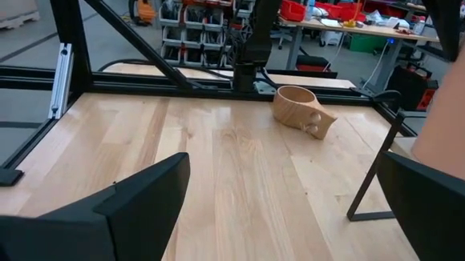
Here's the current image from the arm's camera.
- In a nearest-first ordering of the wooden handled mug and the orange cup by distance from the camera, would placing the orange cup first be correct or wrong?
- Correct.
- Using clock directions with 12 straight ahead, is the orange cup nearer 9 o'clock or 3 o'clock for someone in front of the camera facing it?
- 9 o'clock.
- After a quarter turn to the right, which edge would the wooden handled mug be closer to, the bottom or top?
- Bottom.
- If the wooden handled mug rolls and bumps the orange cup, does the orange cup get pushed left or right as the camera sees it?
- Right.
- If a background remover erased everything farther away than the nearer of the wooden handled mug and the orange cup, would the wooden handled mug survive?
- No.
